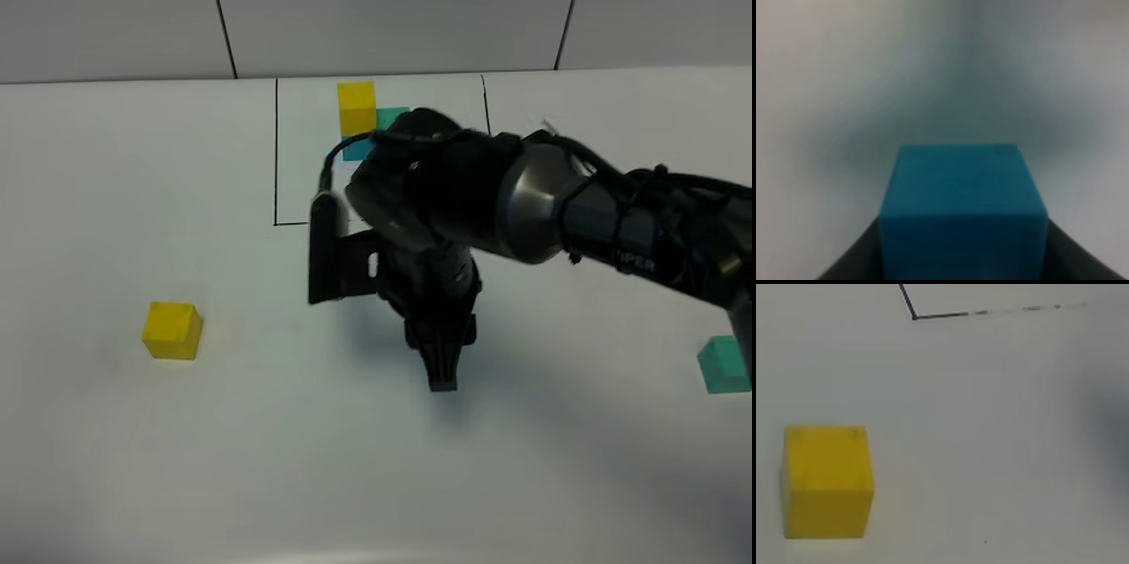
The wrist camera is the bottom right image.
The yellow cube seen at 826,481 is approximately 0.043 m in width.
